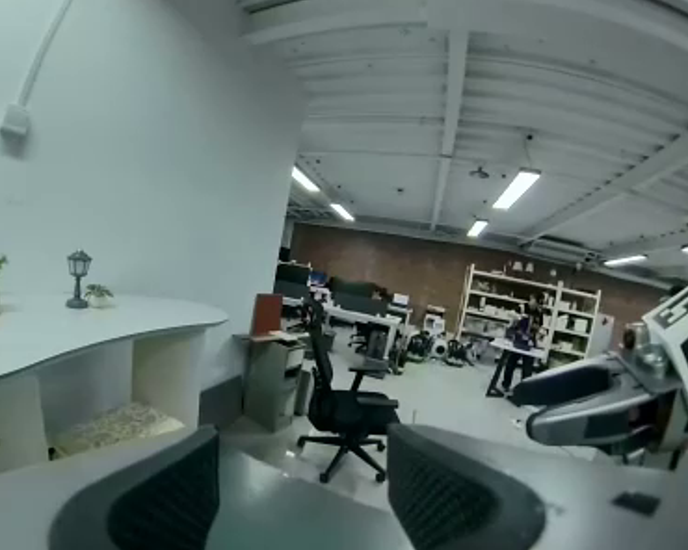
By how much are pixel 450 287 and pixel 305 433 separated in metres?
4.426

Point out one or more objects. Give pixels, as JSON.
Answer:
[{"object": "table", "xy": [32, 335]}]

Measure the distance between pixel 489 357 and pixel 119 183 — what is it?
6.760m

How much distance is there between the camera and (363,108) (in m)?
2.573

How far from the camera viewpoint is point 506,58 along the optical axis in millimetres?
1584

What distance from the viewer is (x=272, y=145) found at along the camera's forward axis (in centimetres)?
204.9

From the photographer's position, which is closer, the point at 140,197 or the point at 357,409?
the point at 140,197

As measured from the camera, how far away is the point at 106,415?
0.674 metres

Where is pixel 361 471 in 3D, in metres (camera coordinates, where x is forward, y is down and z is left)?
(1.740, 1.384, -0.155)

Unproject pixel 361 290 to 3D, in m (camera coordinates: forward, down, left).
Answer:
(4.347, 0.243, -0.276)

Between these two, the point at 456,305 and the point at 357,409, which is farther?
the point at 456,305

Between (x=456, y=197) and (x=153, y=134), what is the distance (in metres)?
4.487

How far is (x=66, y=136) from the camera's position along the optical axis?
2.261 ft

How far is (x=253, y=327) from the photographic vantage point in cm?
220.7

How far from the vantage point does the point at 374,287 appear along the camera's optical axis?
4391 millimetres

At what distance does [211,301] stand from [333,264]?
412.0cm

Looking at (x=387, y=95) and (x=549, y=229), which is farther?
(x=549, y=229)

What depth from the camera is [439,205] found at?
458.5 cm
